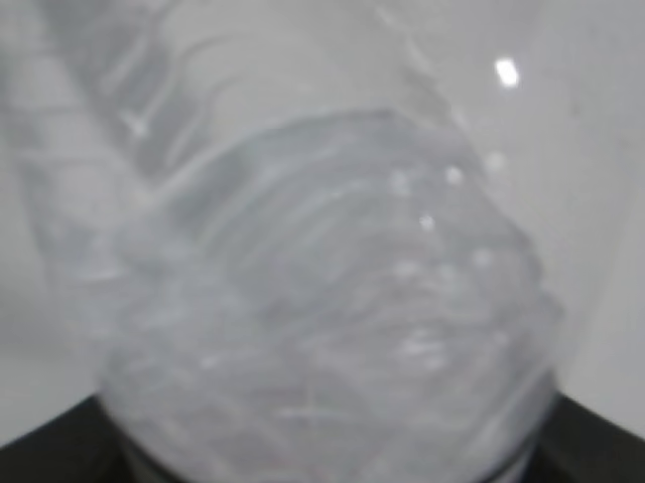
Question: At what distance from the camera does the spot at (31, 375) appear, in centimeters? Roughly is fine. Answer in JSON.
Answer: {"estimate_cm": 21}

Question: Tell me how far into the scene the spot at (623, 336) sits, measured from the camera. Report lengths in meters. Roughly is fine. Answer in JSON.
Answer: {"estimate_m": 0.27}

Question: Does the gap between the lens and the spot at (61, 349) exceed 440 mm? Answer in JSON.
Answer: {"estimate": false}

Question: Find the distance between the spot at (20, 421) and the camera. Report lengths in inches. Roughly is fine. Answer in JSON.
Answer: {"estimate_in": 8}

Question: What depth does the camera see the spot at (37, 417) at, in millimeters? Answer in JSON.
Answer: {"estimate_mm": 202}

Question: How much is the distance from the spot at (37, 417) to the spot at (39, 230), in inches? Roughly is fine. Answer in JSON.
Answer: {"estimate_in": 3}

